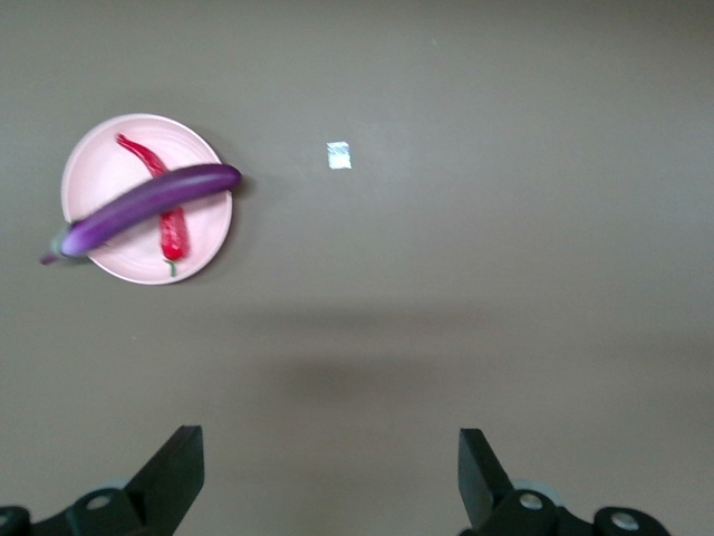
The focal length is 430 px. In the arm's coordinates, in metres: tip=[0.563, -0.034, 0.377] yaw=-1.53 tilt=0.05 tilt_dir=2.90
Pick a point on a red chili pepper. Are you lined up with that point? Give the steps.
Red chili pepper: pixel (174, 233)
Going straight down, the gripper lands at: (357, 280)
Gap right in the picture ≈ -0.215 m
Gap up in the picture ≈ 0.064 m
Picture right, in the arm's axes = (cos(yaw), sin(yaw)) = (cos(-1.53), sin(-1.53)) = (0.041, -0.999)
Picture up, in the arm's axes = (-sin(yaw), cos(yaw)) = (0.999, 0.041)
Move = gap right × picture right + gap up × picture up = -0.215 × (0.041, -0.999) + 0.064 × (0.999, 0.041) = (0.055, 0.217) m
New position = tip + move = (0.563, -0.034) + (0.055, 0.217) = (0.618, 0.183) m
Length of the move = √(0.055² + 0.217²) = 0.224 m
Lined up (within 0.02 m)? 0.224 ≥ 0.02, so no
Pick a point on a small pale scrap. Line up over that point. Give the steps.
Small pale scrap: pixel (338, 150)
Going straight down, the gripper lands at: (357, 280)
Gap right in the picture ≈ -0.020 m
Gap up in the picture ≈ 0.159 m
Picture right, in the arm's axes = (cos(yaw), sin(yaw)) = (cos(-1.53), sin(-1.53)) = (0.041, -0.999)
Picture up, in the arm's axes = (-sin(yaw), cos(yaw)) = (0.999, 0.041)
Move = gap right × picture right + gap up × picture up = -0.020 × (0.041, -0.999) + 0.159 × (0.999, 0.041) = (0.158, 0.026) m
New position = tip + move = (0.563, -0.034) + (0.158, 0.026) = (0.721, -0.008) m
Length of the move = √(0.158² + 0.026²) = 0.160 m
Already lined up (within 0.02 m)? 0.160 ≥ 0.02, so no
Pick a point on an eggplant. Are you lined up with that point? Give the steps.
Eggplant: pixel (182, 184)
Going straight down, the gripper lands at: (357, 280)
Gap right in the picture ≈ -0.190 m
Gap up in the picture ≈ 0.119 m
Picture right, in the arm's axes = (cos(yaw), sin(yaw)) = (cos(-1.53), sin(-1.53)) = (0.041, -0.999)
Picture up, in the arm's axes = (-sin(yaw), cos(yaw)) = (0.999, 0.041)
Move = gap right × picture right + gap up × picture up = -0.190 × (0.041, -0.999) + 0.119 × (0.999, 0.041) = (0.111, 0.195) m
New position = tip + move = (0.563, -0.034) + (0.111, 0.195) = (0.674, 0.161) m
Length of the move = √(0.111² + 0.195²) = 0.224 m
Lined up (within 0.02 m)? 0.224 ≥ 0.02, so no
